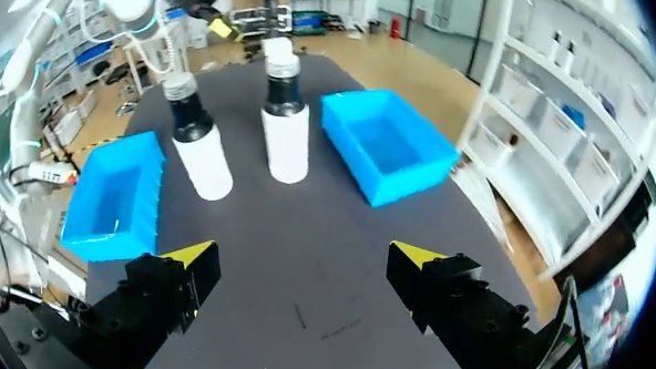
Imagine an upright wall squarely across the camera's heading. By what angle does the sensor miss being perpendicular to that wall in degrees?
Roughly 40 degrees

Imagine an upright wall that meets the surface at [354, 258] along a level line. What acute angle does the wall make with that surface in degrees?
Roughly 90 degrees

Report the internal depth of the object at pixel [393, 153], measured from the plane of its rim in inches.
Roughly 2.7 inches

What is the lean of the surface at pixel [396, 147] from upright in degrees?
Roughly 88 degrees

